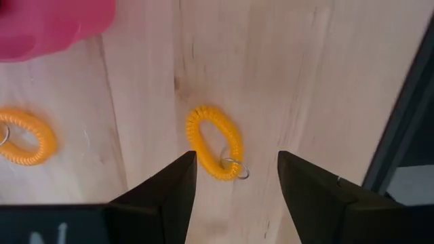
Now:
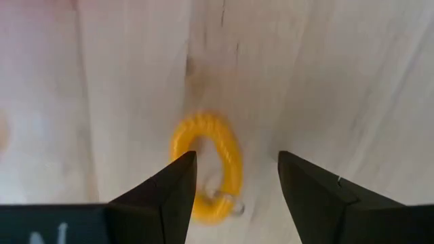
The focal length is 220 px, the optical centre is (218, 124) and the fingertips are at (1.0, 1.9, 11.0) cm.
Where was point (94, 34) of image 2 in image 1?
[115, 71]
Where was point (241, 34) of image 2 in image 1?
[206, 60]
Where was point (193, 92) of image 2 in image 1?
[181, 99]
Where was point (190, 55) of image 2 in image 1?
[176, 76]
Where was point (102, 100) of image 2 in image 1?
[125, 112]
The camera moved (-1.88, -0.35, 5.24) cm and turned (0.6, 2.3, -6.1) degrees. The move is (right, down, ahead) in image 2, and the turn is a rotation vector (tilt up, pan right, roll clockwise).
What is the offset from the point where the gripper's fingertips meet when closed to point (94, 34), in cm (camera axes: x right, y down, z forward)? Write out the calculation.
Same point in image 1: (115, 71)
Lens distortion: small
Corrected for the turn = (115, 71) rotated by (-0.6, -2.3, 6.1) degrees = (111, 61)
Disparity in y = 61 − 34 = 27 px
Pixels from centre = 61 − 124 = -63 px
Depth = (focal length × move down − pixels from centre × move ahead) ÷ disparity = (220 × (-0.35) − (-63) × 5.24) ÷ 27 = (-77 − (-330.12)) ÷ 27 = 253.12 ÷ 27 = 9.4 cm
Right of the camera = (x − centre x) × depth ÷ focal length = (94 − 218) × 9.4 ÷ 220 = -5.3 cm
Down from the camera = (y − centre y) × depth ÷ focal length = (34 − 124) × 9.4 ÷ 220 = -3.8 cm
Offset = (right, down, depth) − fingertips = (-5.3, -3.8, 9.4) − (1.0, 1.9, 11.0) = (-6.3, -5.7, -1.6) cm
Would closing now pinch that exact spot? no
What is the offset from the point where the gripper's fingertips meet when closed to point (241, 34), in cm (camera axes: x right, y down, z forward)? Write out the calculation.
Same point in image 1: (206, 60)
Lens distortion: small
Corrected for the turn = (206, 60) rotated by (-0.6, -2.3, 6.1) degrees = (204, 61)
Disparity in x = 204 − 241 = -37 px
Pixels from centre = 204 − 218 = -14 px
Depth = (focal length × move right − pixels from centre × move ahead) ÷ disparity = (220 × (-1.88) − (-14) × 5.24) ÷ (-37) = (-413.6 − (-73.36)) ÷ (-37) = -340.24 ÷ (-37) = 9.2 cm
Right of the camera = (x − centre x) × depth ÷ focal length = (241 − 218) × 9.2 ÷ 220 = 1.0 cm
Down from the camera = (y − centre y) × depth ÷ focal length = (34 − 124) × 9.2 ÷ 220 = -3.8 cm
Offset = (right, down, depth) − fingertips = (1.0, -3.8, 9.2) − (1.0, 1.9, 11.0) = (0.0, -5.7, -1.8) cm
Would closing now pinch that exact spot? no
